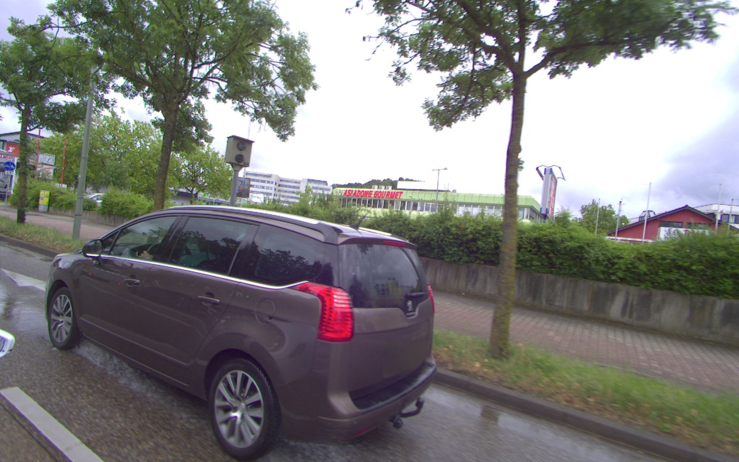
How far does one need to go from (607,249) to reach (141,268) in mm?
9907

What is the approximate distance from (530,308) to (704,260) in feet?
12.3

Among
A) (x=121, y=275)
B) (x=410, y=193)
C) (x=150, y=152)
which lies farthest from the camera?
(x=410, y=193)

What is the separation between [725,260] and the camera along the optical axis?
26.6 ft

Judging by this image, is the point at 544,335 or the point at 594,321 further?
the point at 594,321

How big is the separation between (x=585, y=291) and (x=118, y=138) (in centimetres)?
4895

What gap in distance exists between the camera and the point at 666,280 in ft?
28.7

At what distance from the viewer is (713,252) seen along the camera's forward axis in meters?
8.14

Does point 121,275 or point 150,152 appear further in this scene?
point 150,152

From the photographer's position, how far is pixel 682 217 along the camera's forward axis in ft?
145

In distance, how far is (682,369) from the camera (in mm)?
5895

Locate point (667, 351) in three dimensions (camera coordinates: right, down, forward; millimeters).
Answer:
(5417, 1934, 6929)

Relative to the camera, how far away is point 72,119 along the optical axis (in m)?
13.9

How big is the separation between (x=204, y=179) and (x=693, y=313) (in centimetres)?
5580

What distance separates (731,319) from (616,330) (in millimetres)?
2359

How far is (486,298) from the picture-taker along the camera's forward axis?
10606 millimetres

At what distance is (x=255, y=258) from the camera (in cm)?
307

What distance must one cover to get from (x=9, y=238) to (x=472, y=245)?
1459cm

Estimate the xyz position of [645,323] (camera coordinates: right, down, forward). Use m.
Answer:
(6.42, 1.86, 8.88)

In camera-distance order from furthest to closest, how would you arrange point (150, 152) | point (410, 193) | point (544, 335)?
point (410, 193), point (150, 152), point (544, 335)

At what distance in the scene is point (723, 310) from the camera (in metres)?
8.18

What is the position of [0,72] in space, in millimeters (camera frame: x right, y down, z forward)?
(-12258, -5371, 12580)

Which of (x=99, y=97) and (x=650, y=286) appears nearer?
(x=650, y=286)
